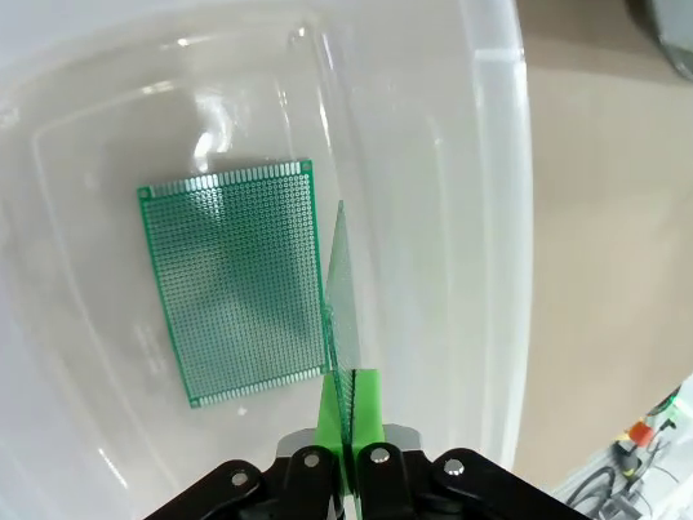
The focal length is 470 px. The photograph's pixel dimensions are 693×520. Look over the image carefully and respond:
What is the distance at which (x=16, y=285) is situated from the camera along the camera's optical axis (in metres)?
0.181

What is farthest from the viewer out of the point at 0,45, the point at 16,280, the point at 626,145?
the point at 626,145

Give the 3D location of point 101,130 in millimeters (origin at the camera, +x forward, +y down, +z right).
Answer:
(178, -56, -105)

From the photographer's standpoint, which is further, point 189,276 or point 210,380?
point 210,380

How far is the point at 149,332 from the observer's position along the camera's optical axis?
0.216 m

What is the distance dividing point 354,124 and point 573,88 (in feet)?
0.522

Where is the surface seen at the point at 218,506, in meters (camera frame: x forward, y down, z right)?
(0.094, 0.056, -0.029)

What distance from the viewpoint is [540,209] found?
290 millimetres

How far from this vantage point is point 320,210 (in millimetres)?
230

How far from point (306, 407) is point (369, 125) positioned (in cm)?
16.4

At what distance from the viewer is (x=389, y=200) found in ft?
0.806

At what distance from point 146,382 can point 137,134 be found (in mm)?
126

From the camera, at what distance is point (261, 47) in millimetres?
192

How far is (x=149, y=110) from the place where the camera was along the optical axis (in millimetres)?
183

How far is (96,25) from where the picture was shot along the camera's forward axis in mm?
159

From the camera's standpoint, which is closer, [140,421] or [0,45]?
[0,45]

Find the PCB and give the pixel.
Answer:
[347, 294]

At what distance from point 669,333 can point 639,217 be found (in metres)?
0.196
